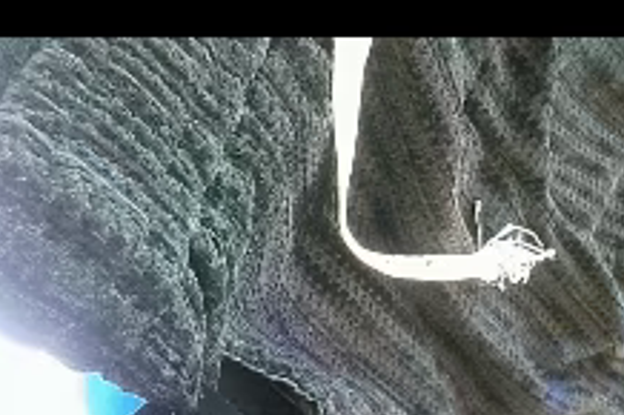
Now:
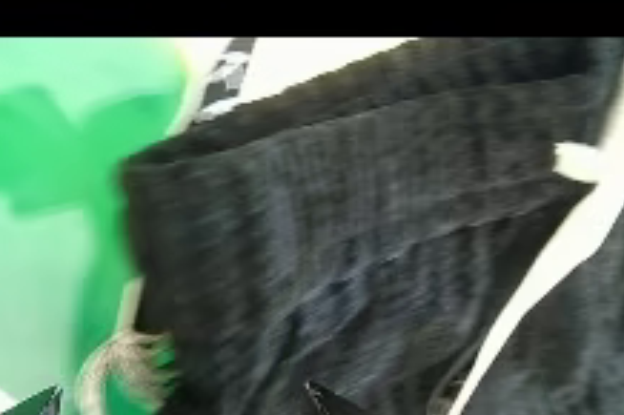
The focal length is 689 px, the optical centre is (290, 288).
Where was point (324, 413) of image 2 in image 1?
on the gripper
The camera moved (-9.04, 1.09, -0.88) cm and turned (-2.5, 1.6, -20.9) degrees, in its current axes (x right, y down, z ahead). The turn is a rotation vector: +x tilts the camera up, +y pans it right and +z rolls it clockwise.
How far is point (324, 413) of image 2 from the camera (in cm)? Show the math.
Match in image 1: it moves with the camera, so can't triangulate
Depth ~ 14.6 cm
